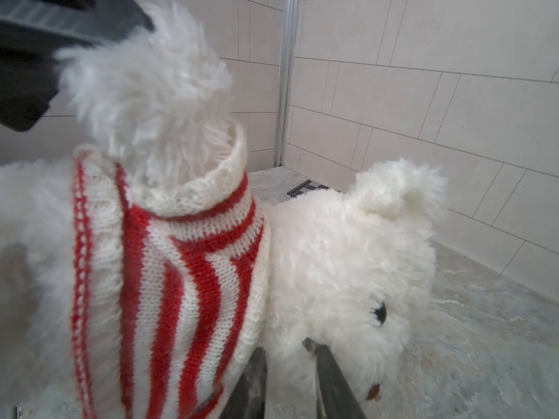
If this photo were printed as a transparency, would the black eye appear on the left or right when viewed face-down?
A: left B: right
A
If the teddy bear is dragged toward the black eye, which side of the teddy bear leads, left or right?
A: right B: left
A
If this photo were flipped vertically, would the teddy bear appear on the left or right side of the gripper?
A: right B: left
B
